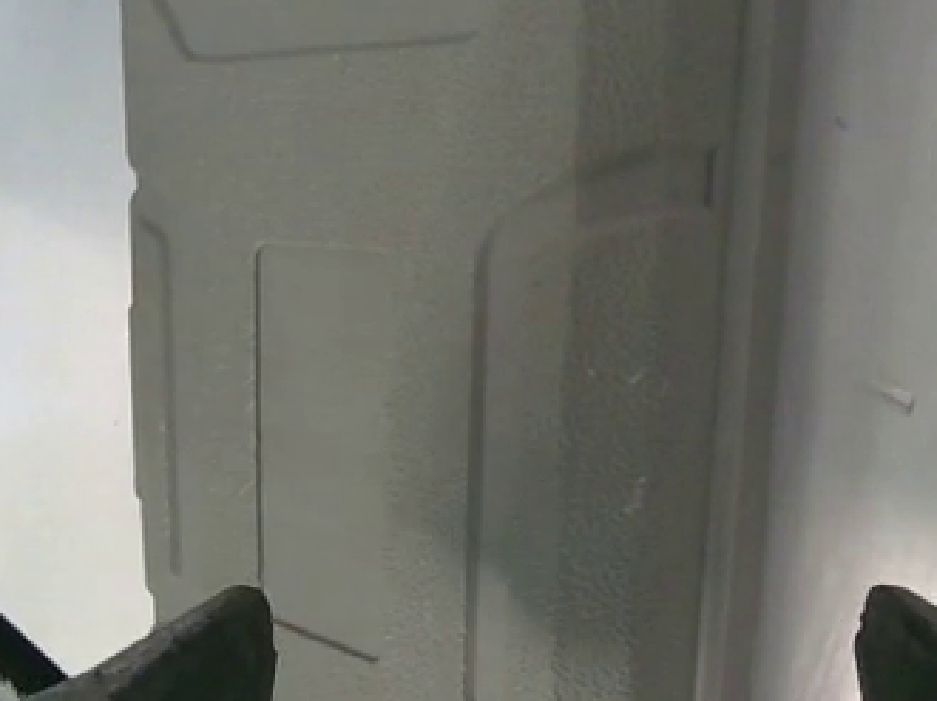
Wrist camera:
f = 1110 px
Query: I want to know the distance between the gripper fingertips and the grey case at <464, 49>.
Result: Roughly 76 millimetres.
